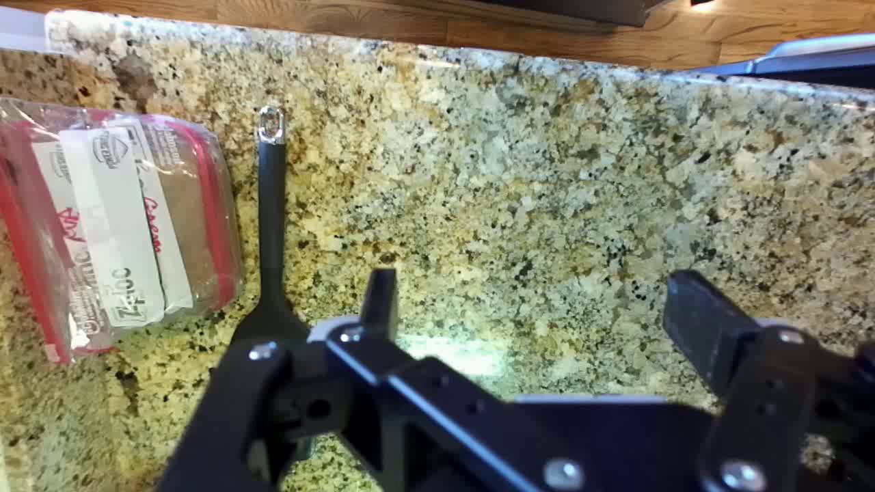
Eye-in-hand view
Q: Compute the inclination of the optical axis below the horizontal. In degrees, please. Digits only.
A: 74
